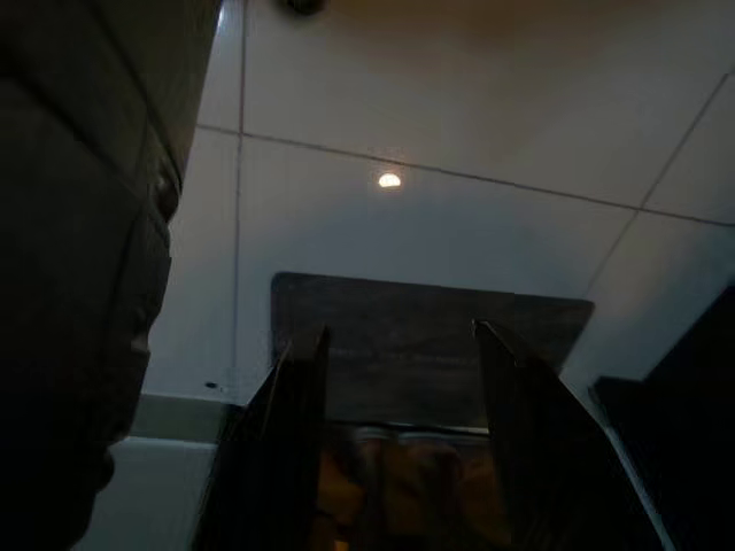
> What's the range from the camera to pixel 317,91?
0.546 m
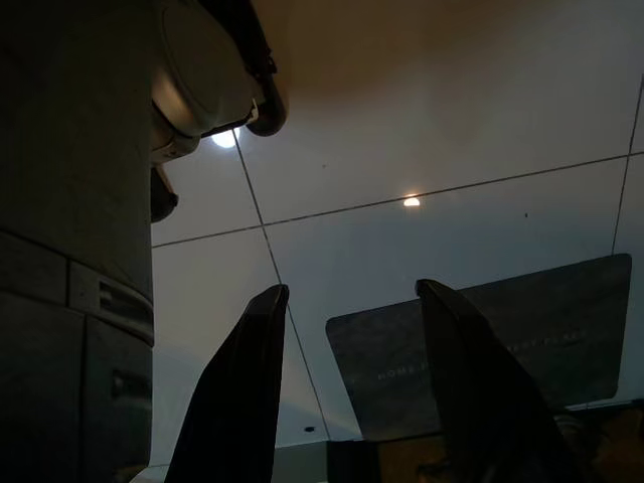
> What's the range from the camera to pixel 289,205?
0.619 m
